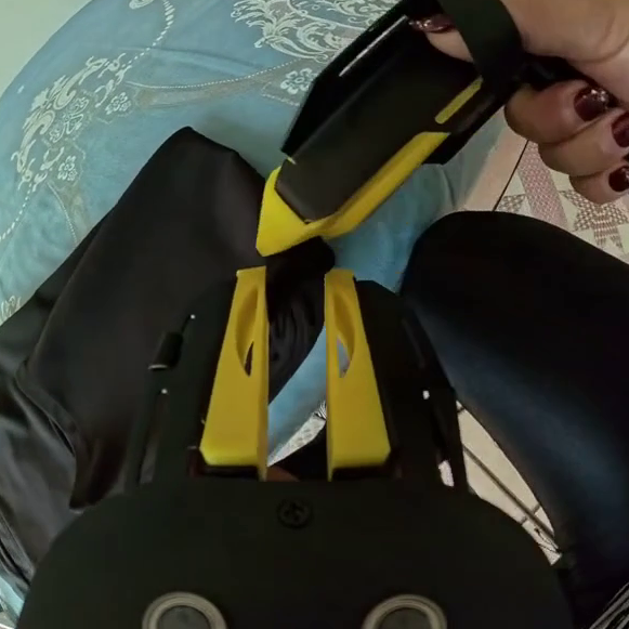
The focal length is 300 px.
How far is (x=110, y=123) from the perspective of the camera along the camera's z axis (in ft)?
1.29

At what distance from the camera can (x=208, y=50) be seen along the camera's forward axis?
1.241 feet

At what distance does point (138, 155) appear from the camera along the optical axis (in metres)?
0.37

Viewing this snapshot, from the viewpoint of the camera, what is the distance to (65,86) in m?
0.44

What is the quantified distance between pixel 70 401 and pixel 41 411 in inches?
3.65

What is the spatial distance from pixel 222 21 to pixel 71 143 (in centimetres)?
37.7

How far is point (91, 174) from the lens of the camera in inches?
15.22

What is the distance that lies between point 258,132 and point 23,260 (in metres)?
0.49

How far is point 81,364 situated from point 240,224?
27.0 centimetres

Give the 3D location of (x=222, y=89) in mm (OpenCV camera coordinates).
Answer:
(-135, -335, 363)

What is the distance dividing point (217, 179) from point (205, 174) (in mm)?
17

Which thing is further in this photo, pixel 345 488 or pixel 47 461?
pixel 47 461

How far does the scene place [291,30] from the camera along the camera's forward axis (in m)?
0.36

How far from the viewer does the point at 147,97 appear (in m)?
0.39

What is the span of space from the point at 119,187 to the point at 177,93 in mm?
182

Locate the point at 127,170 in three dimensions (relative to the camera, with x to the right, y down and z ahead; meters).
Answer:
(-0.284, -0.214, 0.374)

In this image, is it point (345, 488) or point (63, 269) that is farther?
point (63, 269)

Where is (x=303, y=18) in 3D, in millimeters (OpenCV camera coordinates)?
(-10, -493, 359)

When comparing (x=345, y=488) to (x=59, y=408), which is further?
(x=59, y=408)

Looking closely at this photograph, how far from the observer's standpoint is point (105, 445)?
0.998 feet

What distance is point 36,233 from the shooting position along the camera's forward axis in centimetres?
39.8
